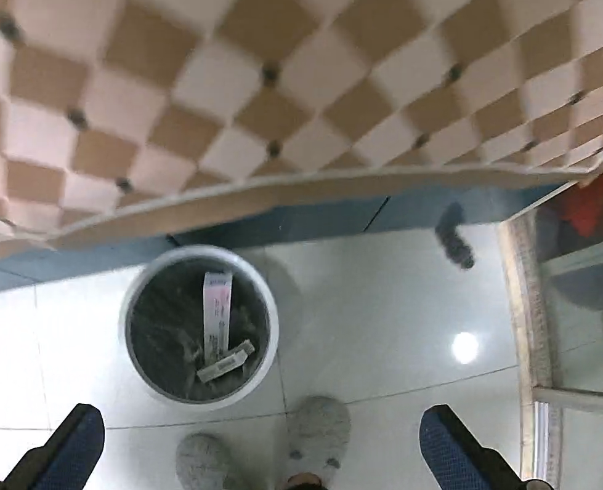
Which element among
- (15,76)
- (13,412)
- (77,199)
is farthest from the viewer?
(13,412)

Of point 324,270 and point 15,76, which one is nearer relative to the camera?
point 15,76

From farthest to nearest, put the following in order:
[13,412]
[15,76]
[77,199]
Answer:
[13,412] > [77,199] > [15,76]

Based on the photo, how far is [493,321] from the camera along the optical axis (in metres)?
0.499

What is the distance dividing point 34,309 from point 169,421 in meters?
0.259

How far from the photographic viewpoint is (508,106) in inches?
8.84

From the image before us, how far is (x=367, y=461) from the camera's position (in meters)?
0.436

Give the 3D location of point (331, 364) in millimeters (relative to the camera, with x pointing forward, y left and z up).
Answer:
(471, -40, -152)

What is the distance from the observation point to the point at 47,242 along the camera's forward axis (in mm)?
277

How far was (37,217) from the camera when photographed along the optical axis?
0.240m

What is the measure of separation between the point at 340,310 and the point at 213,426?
225 mm

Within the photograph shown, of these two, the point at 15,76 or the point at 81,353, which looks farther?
the point at 81,353

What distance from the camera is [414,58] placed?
0.182 m

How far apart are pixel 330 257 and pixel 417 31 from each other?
359 mm

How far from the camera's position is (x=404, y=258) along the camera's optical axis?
0.508 meters

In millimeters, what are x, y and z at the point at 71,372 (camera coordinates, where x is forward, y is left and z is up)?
(428, 314, -167)

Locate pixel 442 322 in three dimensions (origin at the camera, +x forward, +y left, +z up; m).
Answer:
(0.494, -0.197, -0.101)

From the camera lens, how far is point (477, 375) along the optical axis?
1.571 ft

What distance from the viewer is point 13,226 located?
238 millimetres

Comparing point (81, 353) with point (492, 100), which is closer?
point (492, 100)

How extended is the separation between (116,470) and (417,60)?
0.548 metres

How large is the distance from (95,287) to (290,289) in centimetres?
26.4

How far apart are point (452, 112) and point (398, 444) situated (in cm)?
41.3
